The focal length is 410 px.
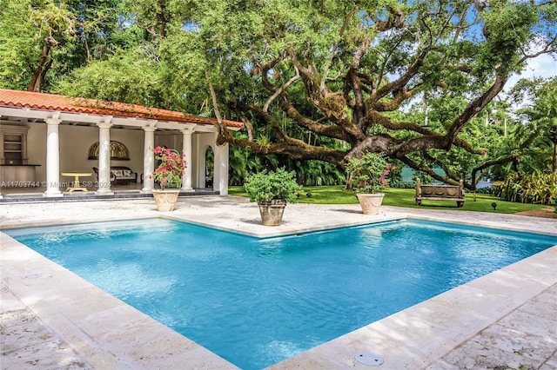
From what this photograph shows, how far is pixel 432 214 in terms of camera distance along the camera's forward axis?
46.2 ft

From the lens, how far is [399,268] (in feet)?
25.1

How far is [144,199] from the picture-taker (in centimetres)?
1828

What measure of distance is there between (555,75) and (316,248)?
15.9 metres

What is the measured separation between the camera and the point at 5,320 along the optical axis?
165 inches

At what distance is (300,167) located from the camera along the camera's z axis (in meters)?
31.5

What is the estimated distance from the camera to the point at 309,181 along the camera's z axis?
32188mm

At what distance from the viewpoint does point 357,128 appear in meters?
19.3

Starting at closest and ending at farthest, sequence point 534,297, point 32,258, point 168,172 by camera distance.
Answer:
1. point 534,297
2. point 32,258
3. point 168,172

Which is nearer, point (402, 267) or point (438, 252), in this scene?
point (402, 267)

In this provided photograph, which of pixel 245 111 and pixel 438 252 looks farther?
pixel 245 111

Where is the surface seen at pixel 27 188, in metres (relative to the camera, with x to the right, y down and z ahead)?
(-11.65, 0.18, 19.09)

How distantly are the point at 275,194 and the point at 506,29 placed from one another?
8763mm

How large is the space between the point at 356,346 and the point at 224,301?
245 centimetres

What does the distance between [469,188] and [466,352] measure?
26.1 metres

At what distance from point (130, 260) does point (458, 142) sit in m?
16.6

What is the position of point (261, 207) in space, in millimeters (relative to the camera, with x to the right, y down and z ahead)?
(-445, 581, 10781)

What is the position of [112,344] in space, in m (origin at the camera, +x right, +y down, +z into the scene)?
(-1.49, 1.43, 3.69)

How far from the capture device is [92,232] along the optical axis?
1051cm

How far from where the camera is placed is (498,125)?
4341 centimetres

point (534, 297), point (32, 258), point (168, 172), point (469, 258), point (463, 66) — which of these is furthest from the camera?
point (463, 66)

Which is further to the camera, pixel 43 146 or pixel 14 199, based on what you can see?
pixel 43 146

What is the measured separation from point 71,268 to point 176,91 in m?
10.9
